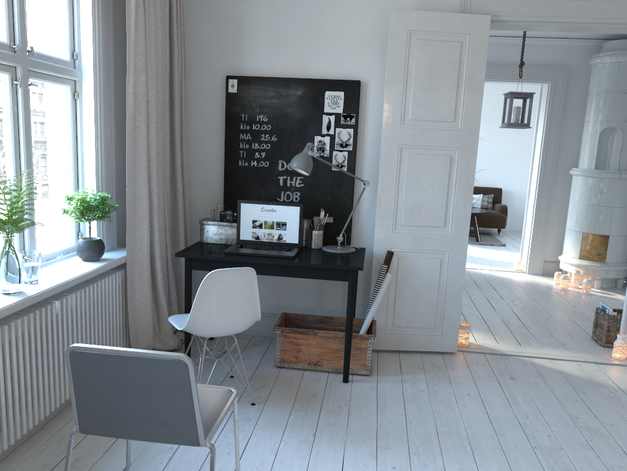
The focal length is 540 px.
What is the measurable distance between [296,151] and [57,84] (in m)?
1.58

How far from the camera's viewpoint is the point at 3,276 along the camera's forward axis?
7.66ft

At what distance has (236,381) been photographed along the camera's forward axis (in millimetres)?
3352

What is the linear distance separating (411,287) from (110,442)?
2.19 meters

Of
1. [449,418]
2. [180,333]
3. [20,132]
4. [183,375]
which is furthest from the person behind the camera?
[180,333]

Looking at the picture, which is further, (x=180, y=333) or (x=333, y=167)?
(x=180, y=333)

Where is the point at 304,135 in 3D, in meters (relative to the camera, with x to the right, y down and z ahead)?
(-0.06, -0.78, 3.84)

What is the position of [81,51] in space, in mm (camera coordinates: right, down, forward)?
(-1317, -1096, 3076)

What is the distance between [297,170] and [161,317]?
1.31 meters

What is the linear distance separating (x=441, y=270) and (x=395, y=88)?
1.30 meters

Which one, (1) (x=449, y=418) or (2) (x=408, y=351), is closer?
(1) (x=449, y=418)

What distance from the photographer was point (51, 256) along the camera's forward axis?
9.78 ft

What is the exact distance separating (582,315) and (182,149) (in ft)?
12.9

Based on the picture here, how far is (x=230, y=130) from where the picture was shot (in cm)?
390

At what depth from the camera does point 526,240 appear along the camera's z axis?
6.89 meters

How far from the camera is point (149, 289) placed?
3419 mm

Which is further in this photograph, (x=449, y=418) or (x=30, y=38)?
(x=449, y=418)

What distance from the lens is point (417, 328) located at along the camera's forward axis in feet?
12.9

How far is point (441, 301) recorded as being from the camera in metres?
3.90

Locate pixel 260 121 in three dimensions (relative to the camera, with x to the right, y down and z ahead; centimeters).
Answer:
(-38, -88, 386)

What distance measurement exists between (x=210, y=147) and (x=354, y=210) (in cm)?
118

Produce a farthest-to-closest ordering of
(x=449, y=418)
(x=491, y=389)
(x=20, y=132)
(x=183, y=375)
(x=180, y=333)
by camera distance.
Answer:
(x=180, y=333) → (x=491, y=389) → (x=449, y=418) → (x=20, y=132) → (x=183, y=375)

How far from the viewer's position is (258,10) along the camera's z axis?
3.79 meters
